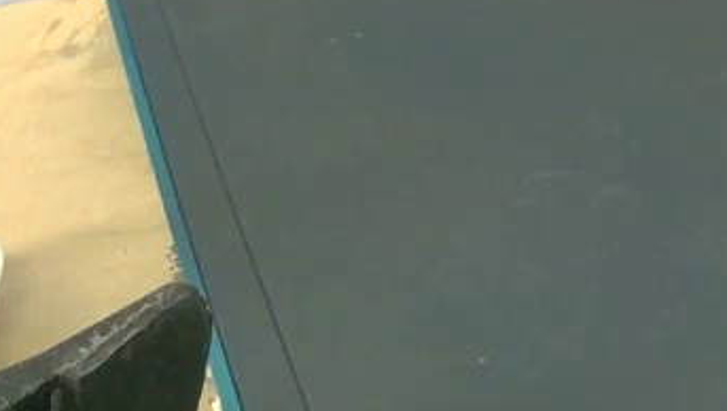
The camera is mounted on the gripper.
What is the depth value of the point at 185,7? Roughly 0.382 metres from the viewpoint.
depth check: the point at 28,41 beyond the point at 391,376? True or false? True.
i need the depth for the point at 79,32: The camera is 0.461 metres from the point at 79,32.
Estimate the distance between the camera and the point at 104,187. 0.379 metres.
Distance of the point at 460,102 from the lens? Somewhere near 0.316 metres.
